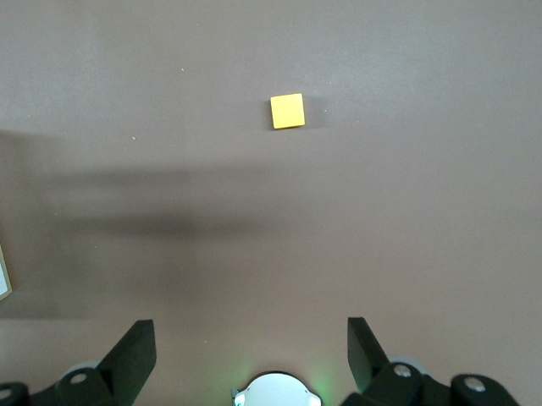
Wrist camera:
Input: Please report the left/right offset of the yellow block from the gripper.
Output: 3.7 centimeters to the right
Input: To aim straight at the yellow block, how far up or down in the gripper's frame should the gripper travel?
Output: 16.6 centimeters up
Input: What is the remaining forward travel for the fingers to reach the yellow block?
Output: 38.3 centimeters
